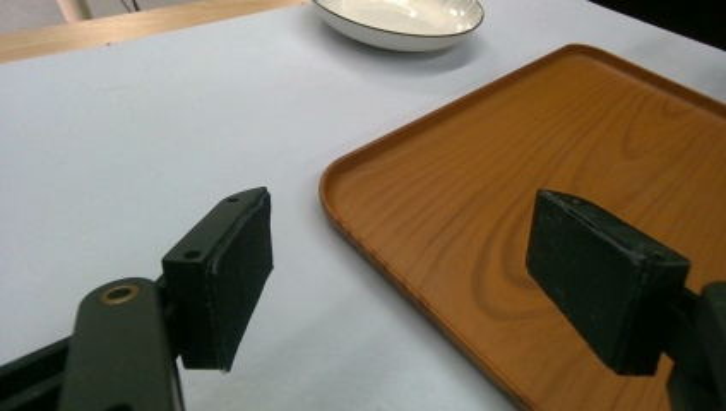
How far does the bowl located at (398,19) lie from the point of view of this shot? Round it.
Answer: 40 centimetres
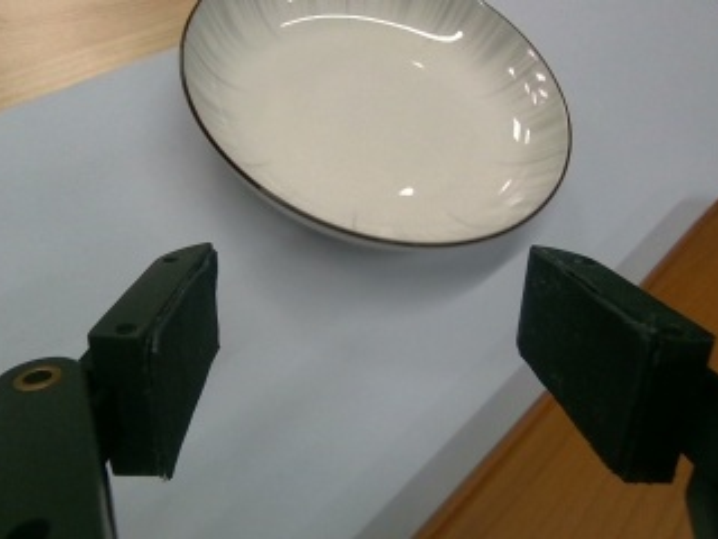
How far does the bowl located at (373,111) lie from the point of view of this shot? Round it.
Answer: 25 centimetres
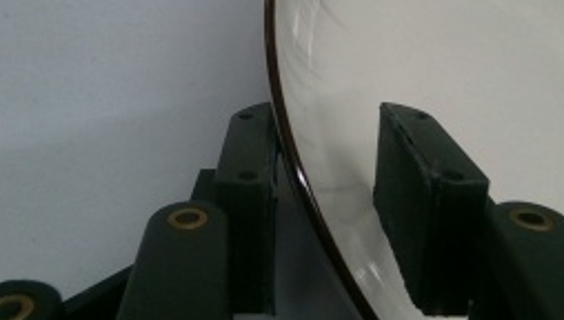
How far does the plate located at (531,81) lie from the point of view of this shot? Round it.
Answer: 16 centimetres
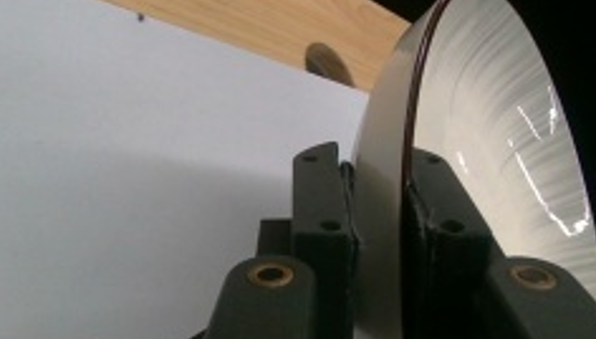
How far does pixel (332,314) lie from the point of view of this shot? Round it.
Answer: 8 centimetres
